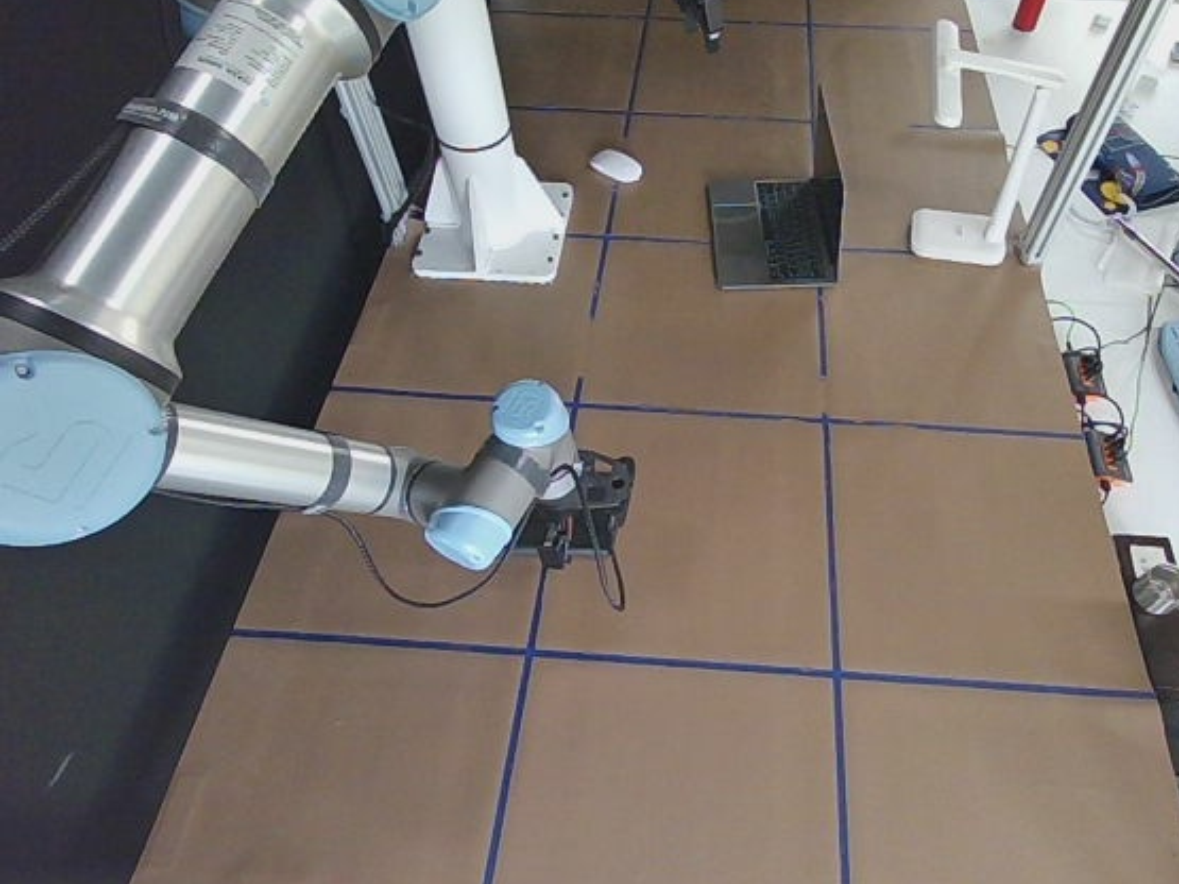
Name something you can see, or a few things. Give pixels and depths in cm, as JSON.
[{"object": "grey laptop", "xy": [789, 230], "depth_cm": 149.3}, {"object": "metal cup", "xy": [1165, 587], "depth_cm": 109.2}, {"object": "blue space pattern pouch", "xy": [1126, 173], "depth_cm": 171.9}, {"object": "orange electronics boards", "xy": [1107, 445], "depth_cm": 128.7}, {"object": "white desk lamp", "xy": [935, 236], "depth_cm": 145.3}, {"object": "white computer mouse", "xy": [621, 166], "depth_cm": 156.8}]
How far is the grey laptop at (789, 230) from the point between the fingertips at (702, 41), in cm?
36.6
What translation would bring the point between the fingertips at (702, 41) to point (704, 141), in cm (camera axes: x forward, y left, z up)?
26.2, -1.2, -7.9
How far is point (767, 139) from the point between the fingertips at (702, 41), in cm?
31.6
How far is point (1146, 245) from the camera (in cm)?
159.9
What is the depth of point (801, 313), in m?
1.375
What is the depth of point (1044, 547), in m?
1.115
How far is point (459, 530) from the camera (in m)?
0.763
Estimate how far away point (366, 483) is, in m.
0.792
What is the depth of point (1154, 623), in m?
1.081
